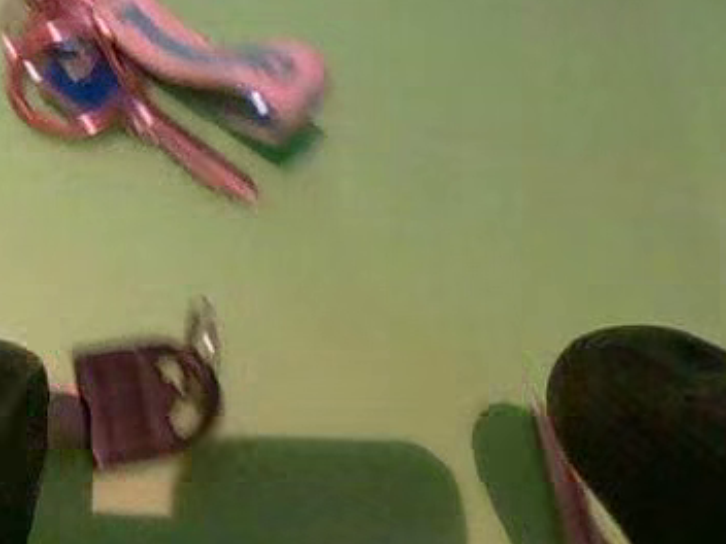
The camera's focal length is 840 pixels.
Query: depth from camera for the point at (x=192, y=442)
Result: 13.6 centimeters
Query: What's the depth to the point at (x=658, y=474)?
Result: 8.8 centimeters
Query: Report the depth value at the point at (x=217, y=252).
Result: 15.7 centimeters
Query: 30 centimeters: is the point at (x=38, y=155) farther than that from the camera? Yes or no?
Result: no
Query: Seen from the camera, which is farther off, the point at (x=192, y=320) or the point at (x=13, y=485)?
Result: the point at (x=192, y=320)
